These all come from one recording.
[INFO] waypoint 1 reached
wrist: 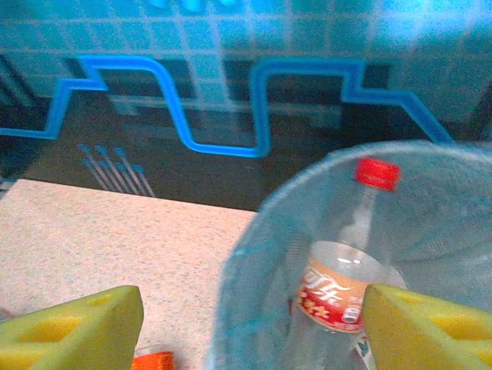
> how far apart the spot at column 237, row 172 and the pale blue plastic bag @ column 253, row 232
11.0 inches.
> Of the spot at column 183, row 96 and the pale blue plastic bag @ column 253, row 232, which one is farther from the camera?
The spot at column 183, row 96.
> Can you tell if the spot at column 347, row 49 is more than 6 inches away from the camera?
Yes.
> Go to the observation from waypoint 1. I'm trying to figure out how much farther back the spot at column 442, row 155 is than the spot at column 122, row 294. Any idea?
5.5 inches.
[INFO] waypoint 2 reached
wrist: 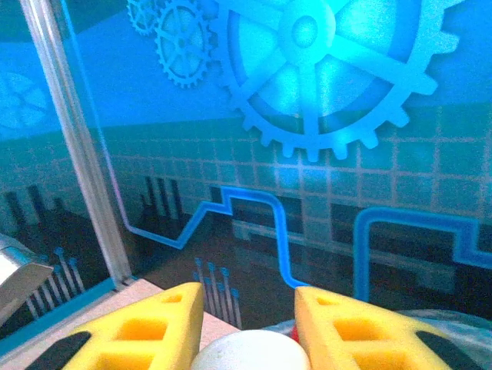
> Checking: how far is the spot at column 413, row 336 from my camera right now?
2.4 inches.
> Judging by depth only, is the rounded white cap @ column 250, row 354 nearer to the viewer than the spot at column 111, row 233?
Yes.
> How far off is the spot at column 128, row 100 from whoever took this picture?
22.9 inches.
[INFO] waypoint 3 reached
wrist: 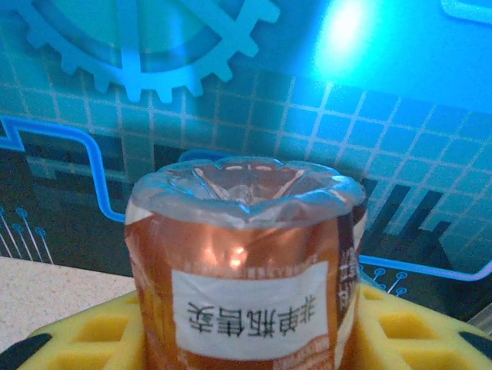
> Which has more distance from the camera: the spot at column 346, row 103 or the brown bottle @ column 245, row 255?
The spot at column 346, row 103.
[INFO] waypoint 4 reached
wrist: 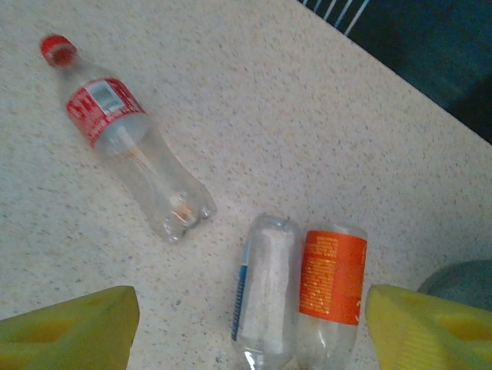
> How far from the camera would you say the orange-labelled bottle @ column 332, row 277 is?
10.3 inches.
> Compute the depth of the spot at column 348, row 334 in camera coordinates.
10.1 inches.
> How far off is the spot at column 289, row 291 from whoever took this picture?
10.1 inches.
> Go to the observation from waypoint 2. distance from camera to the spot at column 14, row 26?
24.4 inches.
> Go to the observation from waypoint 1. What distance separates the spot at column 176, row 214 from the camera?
22.3 inches.
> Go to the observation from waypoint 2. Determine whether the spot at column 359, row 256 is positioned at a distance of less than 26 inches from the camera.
Yes.
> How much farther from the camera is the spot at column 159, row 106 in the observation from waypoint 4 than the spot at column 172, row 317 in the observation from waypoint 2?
10.8 inches.
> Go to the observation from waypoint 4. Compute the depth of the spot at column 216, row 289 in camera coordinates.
11.7 inches.
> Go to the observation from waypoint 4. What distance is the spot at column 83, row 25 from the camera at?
14.0 inches.
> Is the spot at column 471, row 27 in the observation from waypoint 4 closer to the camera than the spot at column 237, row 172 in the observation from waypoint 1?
Yes.
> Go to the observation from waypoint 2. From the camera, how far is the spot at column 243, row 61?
15.3 inches.
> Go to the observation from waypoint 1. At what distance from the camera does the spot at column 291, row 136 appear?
15.3 inches.
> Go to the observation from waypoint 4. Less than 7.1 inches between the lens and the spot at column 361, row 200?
No.
